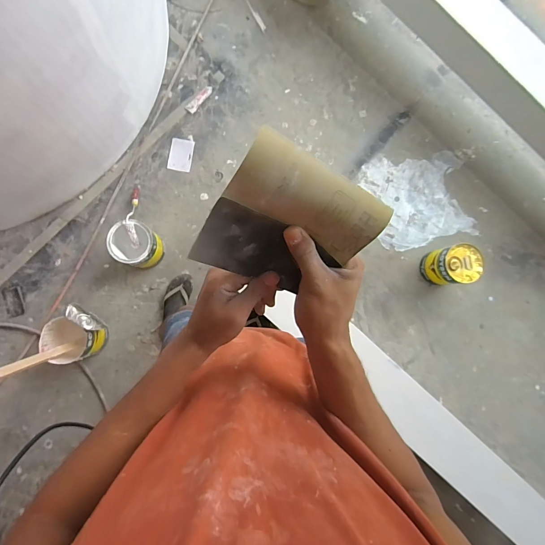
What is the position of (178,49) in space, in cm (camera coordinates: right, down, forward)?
(-44.6, -106.0, 152.7)

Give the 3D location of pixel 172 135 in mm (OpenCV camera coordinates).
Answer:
(-462, -634, 1488)

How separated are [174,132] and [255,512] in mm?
1561

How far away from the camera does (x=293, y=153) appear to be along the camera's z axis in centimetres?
26.2

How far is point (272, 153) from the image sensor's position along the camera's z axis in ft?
0.836

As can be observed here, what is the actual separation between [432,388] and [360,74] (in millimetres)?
1573

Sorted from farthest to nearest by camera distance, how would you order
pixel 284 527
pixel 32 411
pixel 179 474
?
1. pixel 32 411
2. pixel 179 474
3. pixel 284 527

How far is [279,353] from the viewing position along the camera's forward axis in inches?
20.20

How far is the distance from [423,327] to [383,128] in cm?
98.2

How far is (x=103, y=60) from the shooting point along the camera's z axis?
106.2 cm

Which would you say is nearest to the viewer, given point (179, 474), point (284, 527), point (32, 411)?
point (284, 527)

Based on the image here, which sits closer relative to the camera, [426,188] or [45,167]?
[45,167]

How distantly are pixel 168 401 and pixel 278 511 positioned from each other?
0.180m

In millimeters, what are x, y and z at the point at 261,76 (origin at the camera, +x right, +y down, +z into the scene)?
(-53, -948, 1557)

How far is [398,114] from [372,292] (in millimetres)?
889

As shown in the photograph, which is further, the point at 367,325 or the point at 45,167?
the point at 367,325

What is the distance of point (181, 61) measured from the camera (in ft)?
4.990

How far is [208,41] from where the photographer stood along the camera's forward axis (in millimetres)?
1554

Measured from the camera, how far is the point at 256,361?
0.455m

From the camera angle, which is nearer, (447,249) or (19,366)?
(19,366)

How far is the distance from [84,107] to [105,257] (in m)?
0.595

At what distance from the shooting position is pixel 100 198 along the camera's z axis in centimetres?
142.8

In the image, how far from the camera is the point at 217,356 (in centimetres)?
50.4
